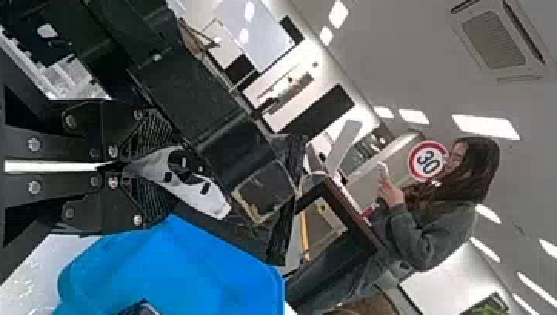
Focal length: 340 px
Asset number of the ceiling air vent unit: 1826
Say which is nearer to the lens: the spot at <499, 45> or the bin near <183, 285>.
The bin near <183, 285>
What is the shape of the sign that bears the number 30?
The sign bearing the number 30 is round.
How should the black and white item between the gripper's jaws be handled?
Grip it gently but securely.
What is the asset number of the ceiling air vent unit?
1826
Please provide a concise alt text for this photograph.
A tilted indoor view shows a robotic gripper near a bright blue object, with a long-haired person seated at a desk in the background.
